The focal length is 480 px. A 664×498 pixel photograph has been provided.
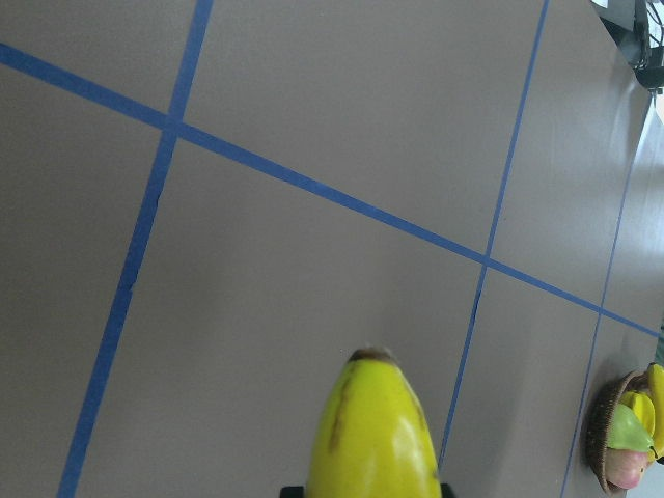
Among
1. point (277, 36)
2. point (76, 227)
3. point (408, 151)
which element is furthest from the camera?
point (408, 151)

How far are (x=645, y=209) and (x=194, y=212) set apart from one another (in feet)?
3.041

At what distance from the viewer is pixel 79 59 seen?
26.1 centimetres

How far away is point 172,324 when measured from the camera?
31.5cm

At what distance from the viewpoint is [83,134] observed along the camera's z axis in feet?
0.876

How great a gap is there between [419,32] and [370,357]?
1.204 feet

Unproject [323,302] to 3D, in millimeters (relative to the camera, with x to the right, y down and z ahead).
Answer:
(-7, 43, 401)

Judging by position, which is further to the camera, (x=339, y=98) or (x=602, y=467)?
(x=602, y=467)

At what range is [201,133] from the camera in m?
0.313

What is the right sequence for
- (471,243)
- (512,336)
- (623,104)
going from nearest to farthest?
(471,243), (512,336), (623,104)

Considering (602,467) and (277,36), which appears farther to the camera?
(602,467)

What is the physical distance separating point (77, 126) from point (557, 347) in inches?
27.48

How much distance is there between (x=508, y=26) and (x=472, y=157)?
158 mm

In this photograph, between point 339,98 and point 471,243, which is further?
point 471,243

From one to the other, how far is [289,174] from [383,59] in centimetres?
14.1

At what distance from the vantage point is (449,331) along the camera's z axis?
0.529 meters

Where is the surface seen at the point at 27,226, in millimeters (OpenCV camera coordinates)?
(-161, -13, 254)

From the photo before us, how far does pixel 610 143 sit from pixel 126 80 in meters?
0.755

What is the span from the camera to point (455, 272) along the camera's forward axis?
52.5cm

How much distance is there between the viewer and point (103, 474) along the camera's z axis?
0.296 meters

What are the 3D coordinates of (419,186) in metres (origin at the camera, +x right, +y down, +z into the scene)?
(0.085, -0.063, 0.466)

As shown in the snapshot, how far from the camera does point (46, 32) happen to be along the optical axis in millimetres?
250

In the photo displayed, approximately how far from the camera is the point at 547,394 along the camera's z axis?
0.721m
